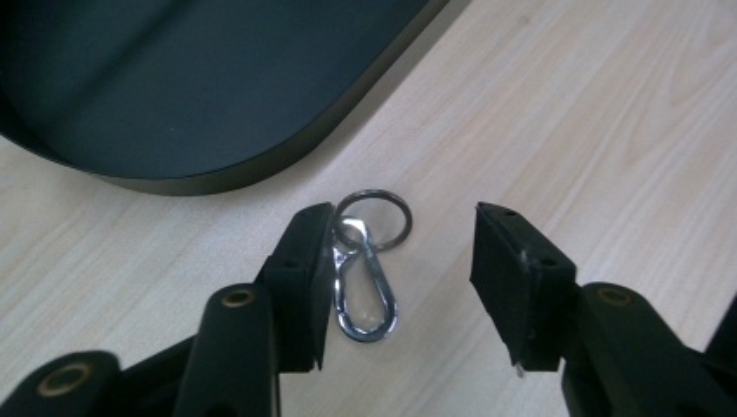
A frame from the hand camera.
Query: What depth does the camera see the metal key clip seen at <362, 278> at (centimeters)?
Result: Roughly 15.1 centimeters.
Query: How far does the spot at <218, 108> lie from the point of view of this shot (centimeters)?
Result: Roughly 15.3 centimeters.
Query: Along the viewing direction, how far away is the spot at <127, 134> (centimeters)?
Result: Roughly 14.7 centimeters.
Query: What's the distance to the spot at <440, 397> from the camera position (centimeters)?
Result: Roughly 14.6 centimeters.
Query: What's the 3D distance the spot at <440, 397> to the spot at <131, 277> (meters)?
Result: Roughly 0.127 meters.
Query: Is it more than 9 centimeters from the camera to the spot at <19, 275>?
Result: Yes.
